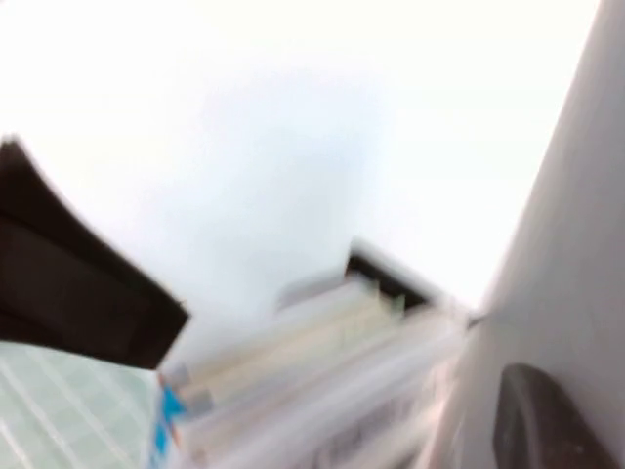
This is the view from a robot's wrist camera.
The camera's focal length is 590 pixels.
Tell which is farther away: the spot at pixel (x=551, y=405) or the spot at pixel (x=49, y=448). the spot at pixel (x=49, y=448)
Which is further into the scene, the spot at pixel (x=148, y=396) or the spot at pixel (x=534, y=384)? the spot at pixel (x=148, y=396)
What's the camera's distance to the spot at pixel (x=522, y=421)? approximately 9.3cm
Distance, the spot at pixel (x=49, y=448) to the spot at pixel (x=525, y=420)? approximately 56.2cm
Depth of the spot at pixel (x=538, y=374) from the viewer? approximately 10.6cm
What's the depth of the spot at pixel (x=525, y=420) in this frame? approximately 9.2cm
